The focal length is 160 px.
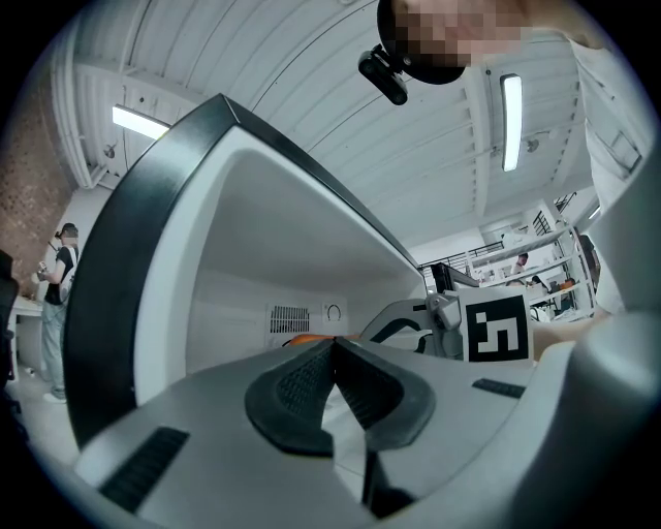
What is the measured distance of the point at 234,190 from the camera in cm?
8.4

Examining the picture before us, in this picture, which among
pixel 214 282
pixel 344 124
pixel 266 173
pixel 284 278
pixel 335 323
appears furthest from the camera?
pixel 344 124

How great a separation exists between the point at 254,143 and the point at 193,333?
21.4 centimetres

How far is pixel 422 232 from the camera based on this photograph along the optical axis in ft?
9.940

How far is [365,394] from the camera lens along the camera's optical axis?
73mm

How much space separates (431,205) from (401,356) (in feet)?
9.795

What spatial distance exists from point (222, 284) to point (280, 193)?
177 millimetres

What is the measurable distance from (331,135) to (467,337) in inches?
73.70

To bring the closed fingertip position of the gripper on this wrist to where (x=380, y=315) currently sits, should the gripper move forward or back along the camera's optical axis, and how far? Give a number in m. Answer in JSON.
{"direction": "forward", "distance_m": 0.073}

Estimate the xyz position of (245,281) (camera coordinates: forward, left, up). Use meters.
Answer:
(0.225, 0.135, -0.029)

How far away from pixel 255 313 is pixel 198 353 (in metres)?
0.101

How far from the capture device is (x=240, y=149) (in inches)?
2.41

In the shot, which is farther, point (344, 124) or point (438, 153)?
point (438, 153)

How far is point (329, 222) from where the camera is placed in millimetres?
125

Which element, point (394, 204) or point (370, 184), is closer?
point (370, 184)

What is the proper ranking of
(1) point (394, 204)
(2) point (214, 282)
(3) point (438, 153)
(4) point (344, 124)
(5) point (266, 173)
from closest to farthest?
(5) point (266, 173) < (2) point (214, 282) < (4) point (344, 124) < (3) point (438, 153) < (1) point (394, 204)

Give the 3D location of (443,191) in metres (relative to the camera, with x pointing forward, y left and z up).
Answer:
(2.014, -1.752, 1.120)

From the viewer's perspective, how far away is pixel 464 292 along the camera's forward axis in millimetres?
113

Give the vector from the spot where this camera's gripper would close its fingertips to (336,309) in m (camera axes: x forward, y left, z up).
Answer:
(0.263, -0.003, -0.061)

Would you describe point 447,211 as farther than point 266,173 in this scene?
Yes

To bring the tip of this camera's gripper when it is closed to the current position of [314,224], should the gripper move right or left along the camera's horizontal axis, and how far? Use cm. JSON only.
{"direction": "left", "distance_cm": 2.2}

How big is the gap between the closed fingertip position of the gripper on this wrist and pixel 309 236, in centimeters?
8.9

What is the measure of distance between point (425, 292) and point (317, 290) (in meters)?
0.228

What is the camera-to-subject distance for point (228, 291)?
202 mm

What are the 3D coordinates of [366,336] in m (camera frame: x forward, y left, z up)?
(0.181, -0.043, -0.091)

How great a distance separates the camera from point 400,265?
0.738ft

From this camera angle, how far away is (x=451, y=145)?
4.267 feet
